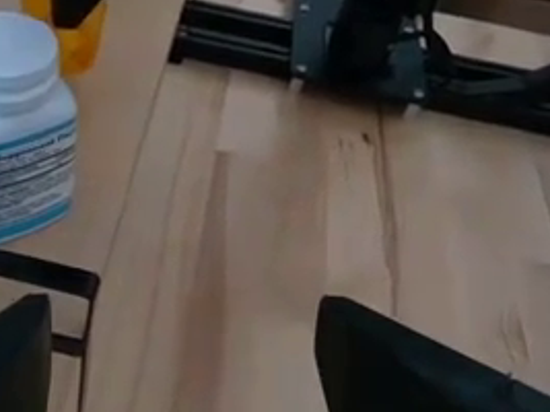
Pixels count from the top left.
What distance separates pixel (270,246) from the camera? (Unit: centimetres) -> Maybe 49.7cm.
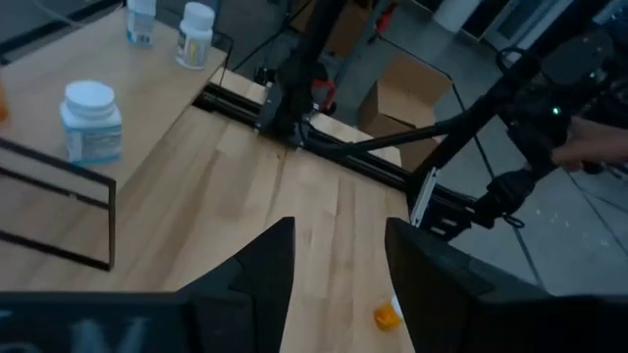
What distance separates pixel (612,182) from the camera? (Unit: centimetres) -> Maybe 479.9cm.
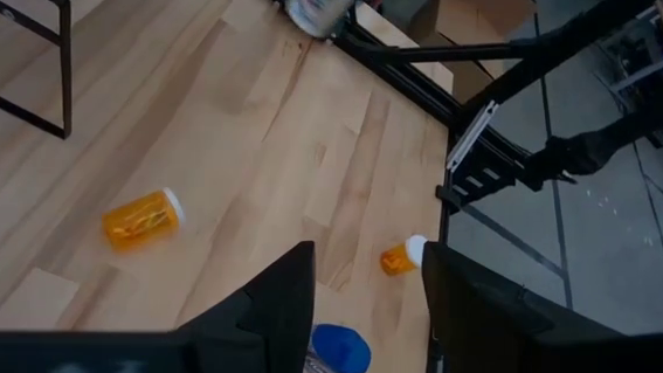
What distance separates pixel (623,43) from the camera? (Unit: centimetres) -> Maybe 451.5cm.
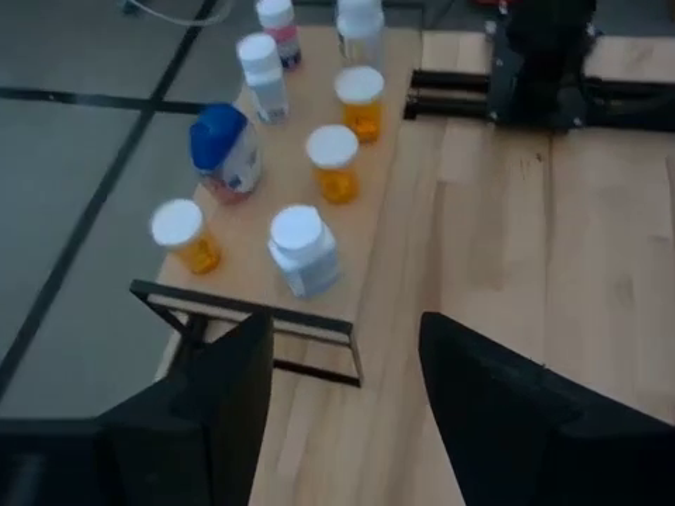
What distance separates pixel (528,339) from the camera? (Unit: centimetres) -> Maybe 51.6cm.
